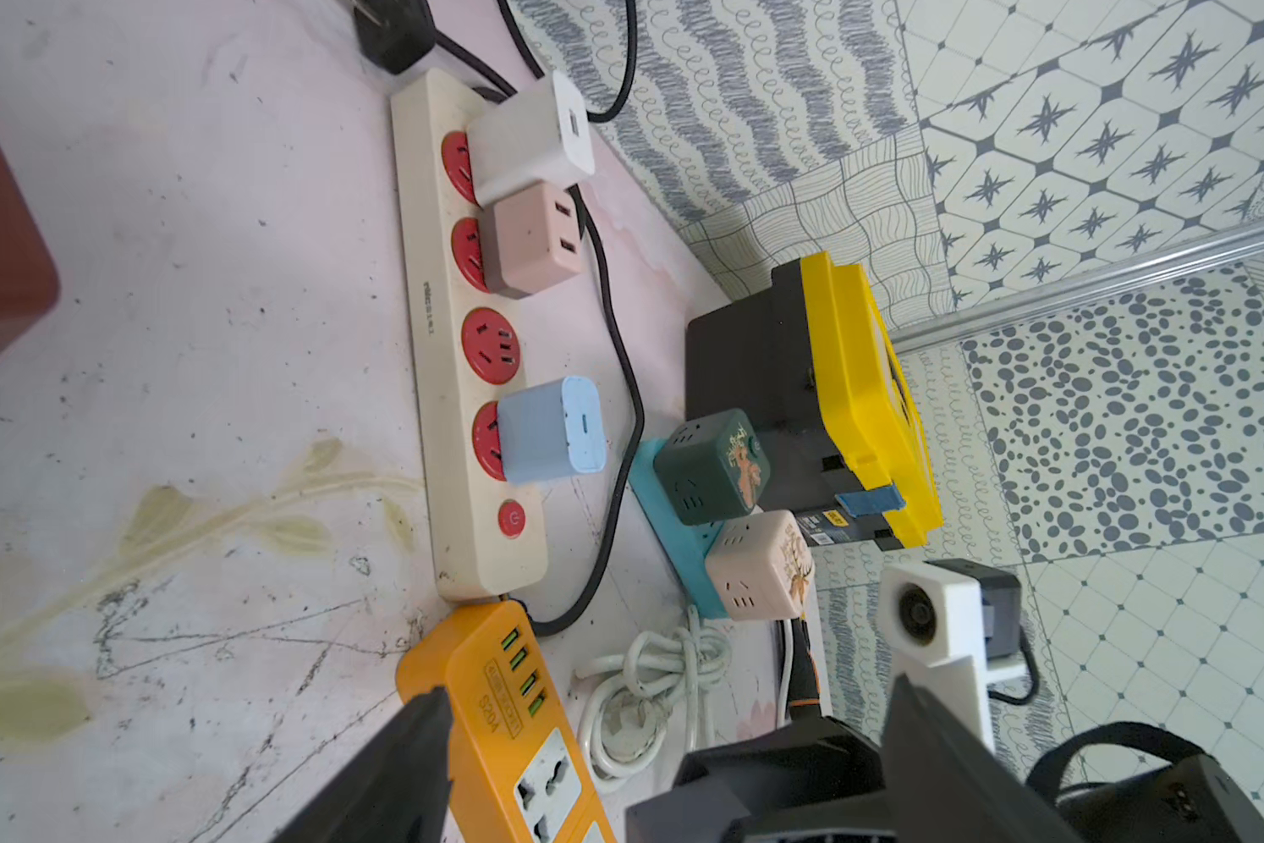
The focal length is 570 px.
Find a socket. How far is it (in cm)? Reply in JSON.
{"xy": [487, 561], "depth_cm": 25.3}
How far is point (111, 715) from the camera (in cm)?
16.0
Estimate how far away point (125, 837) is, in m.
0.157
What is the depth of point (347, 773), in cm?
7.5
